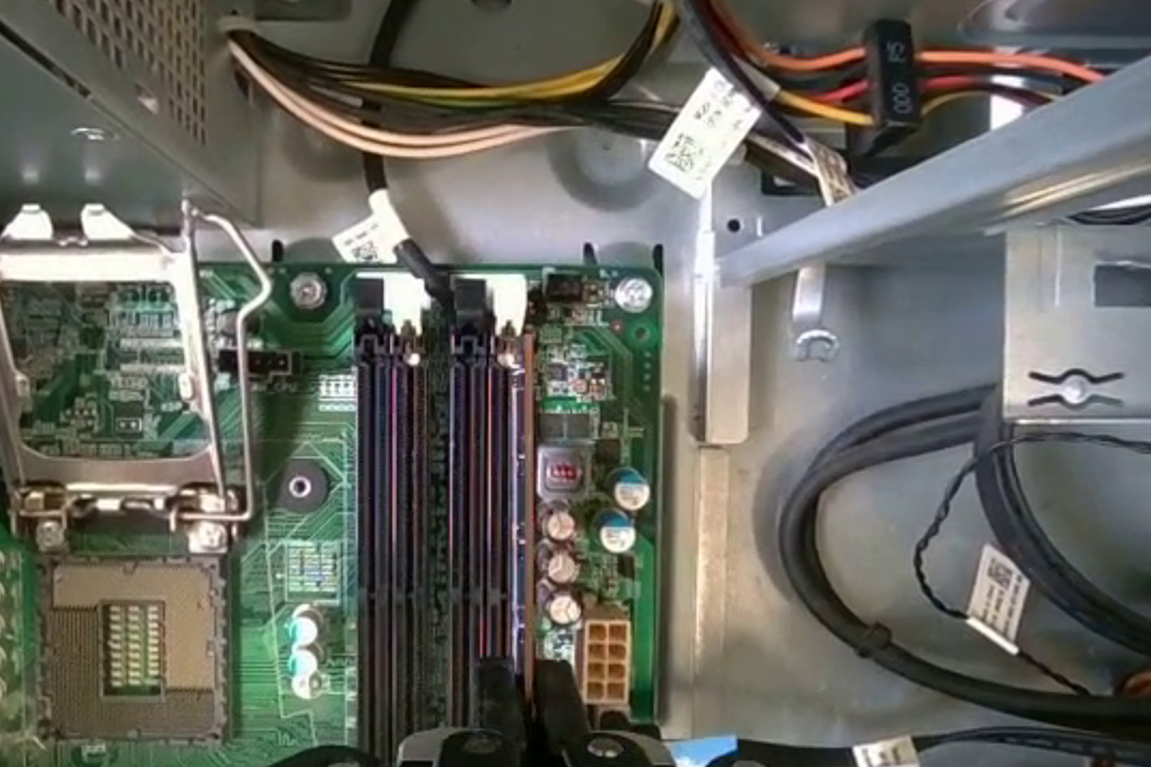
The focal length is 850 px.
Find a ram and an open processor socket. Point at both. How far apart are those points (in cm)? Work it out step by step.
Ram: at (524, 510), depth: about 18.2 cm
Open processor socket: at (133, 639), depth: about 18.9 cm
Gap across the image: about 9.2 cm
Depth gap = 18.9 - 18.2 = 0.7 cm
Straight-line distance = sqrt(gap across the image^2 + depth gap^2) = sqrt(9.2^2 + 0.7^2) = 9.2 cm
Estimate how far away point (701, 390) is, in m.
0.196
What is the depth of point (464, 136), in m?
0.188
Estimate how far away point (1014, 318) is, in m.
0.147
